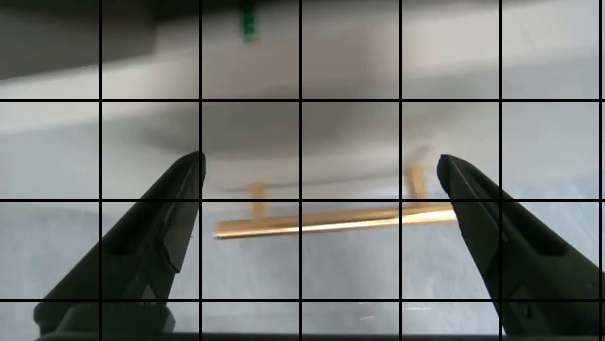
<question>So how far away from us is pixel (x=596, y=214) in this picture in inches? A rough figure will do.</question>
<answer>~22 inches</answer>
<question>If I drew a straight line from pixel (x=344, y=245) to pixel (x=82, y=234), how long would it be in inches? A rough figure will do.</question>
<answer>~24 inches</answer>
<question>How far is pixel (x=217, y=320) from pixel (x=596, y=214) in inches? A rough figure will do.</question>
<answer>~30 inches</answer>
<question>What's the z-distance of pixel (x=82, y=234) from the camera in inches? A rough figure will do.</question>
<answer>~29 inches</answer>
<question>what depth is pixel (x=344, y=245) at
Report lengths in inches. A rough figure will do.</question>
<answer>~25 inches</answer>
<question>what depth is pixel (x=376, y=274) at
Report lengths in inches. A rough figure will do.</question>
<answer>~24 inches</answer>
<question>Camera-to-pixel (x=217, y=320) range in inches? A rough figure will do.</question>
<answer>~25 inches</answer>
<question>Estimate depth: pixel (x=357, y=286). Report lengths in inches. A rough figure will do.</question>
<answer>~24 inches</answer>
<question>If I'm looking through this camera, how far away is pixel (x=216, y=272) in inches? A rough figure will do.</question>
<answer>~26 inches</answer>
